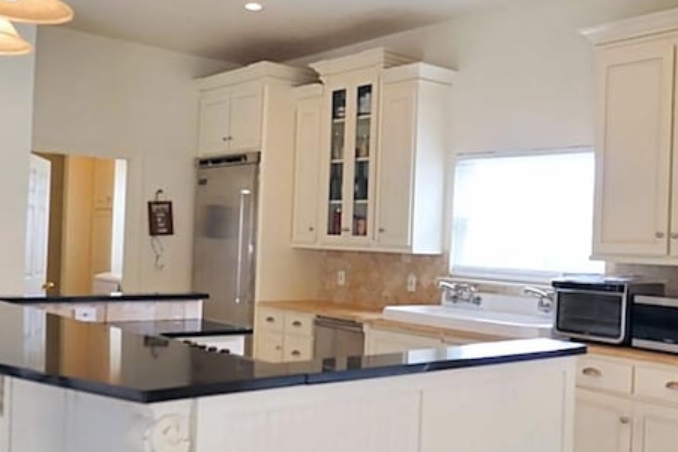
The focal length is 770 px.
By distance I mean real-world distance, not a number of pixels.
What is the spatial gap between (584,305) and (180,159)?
143 inches

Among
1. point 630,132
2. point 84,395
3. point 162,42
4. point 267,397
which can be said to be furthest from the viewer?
point 162,42

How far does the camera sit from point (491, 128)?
4.86m

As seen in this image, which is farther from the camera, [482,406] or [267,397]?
[482,406]

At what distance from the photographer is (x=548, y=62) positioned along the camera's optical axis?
4.58m

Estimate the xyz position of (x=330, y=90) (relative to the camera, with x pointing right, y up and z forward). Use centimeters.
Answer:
(-6, 96, 550)

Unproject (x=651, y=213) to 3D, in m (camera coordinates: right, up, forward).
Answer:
(1.49, 0.06, 3.71)

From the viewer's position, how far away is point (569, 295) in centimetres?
388

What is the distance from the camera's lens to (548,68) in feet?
15.0

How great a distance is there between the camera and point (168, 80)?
620 cm

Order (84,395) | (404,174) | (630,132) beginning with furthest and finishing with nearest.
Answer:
(404,174), (630,132), (84,395)

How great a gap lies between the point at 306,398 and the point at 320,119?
12.9ft

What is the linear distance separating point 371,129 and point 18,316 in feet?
9.44

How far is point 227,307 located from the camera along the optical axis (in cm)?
586

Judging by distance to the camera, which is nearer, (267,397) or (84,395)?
(267,397)

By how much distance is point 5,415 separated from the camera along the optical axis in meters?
2.51

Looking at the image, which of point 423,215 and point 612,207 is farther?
point 423,215

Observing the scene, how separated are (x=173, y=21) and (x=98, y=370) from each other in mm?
4039

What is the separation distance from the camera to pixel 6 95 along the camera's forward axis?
4.91 meters

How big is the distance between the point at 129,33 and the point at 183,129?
3.01 ft

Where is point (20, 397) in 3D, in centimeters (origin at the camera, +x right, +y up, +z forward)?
(-101, -54, 244)

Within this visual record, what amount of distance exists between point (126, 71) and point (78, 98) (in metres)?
0.45

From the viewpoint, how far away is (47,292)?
674 centimetres
